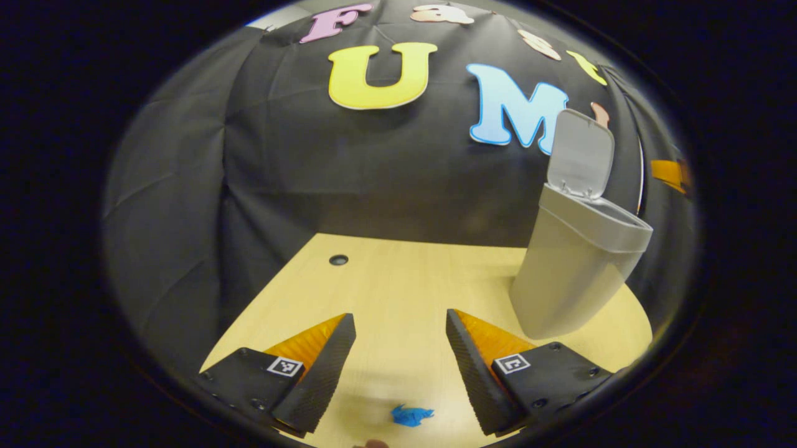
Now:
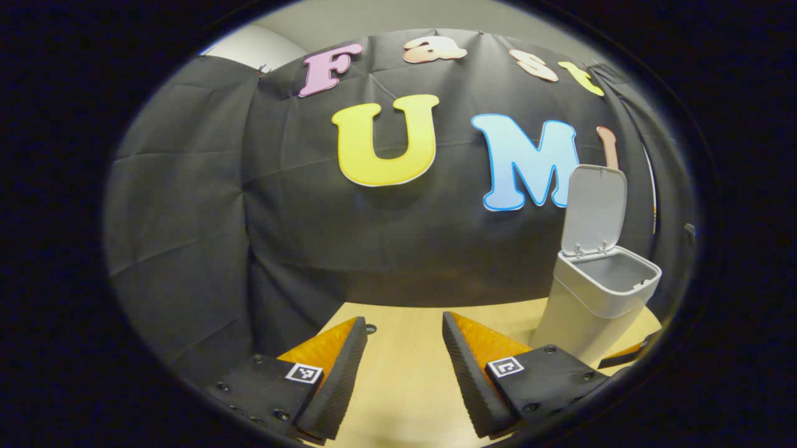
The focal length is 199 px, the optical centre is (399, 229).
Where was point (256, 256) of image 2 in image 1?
[230, 187]
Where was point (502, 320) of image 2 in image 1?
[480, 259]
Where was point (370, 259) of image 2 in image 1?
[347, 183]
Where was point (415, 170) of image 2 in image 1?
[404, 97]
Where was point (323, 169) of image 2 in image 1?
[311, 97]
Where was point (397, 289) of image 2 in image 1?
[372, 217]
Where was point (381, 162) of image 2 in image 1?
[372, 89]
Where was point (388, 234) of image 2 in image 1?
[369, 158]
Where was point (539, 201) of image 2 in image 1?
[525, 143]
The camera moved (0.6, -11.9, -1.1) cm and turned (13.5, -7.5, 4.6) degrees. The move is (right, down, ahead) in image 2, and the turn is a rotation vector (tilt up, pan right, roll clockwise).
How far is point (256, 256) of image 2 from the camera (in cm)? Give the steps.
Match in image 1: (230, 187)
Lens distortion: too large to triangulate
Depth ≈ 75.8 cm
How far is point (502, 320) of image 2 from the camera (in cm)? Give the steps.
Match in image 1: (480, 259)
Lens distortion: too large to triangulate
Depth ≈ 52.3 cm
